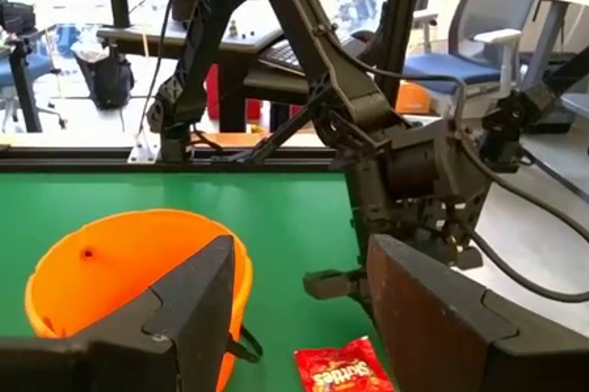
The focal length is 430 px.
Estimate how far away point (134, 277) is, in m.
0.397
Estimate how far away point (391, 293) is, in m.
0.087
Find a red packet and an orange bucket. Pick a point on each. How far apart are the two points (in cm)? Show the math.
Red packet: at (344, 378), depth ≈ 40.8 cm
Orange bucket: at (108, 261), depth ≈ 38.1 cm
Gap across the image ≈ 24.8 cm
Depth gap = 40.8 - 38.1 = 2.7 cm
Straight-line distance = √(gap across the image² + depth gap²) = √(24.8² + 2.7²) = 24.9 cm
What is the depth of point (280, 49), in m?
1.125
